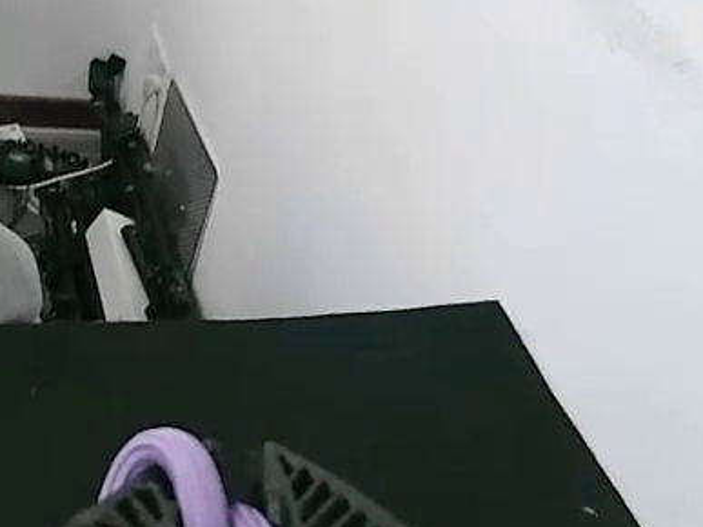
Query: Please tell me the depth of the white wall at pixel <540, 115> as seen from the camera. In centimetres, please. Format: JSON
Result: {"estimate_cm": 55.1}
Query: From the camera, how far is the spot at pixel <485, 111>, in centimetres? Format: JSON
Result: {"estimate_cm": 59.8}
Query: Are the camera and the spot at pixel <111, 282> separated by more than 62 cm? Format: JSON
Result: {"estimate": true}
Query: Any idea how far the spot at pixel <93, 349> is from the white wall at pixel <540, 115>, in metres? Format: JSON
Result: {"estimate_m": 0.319}
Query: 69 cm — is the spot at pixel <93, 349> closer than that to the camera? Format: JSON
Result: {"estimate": true}
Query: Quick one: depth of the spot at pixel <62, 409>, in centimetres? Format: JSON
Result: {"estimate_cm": 44.8}
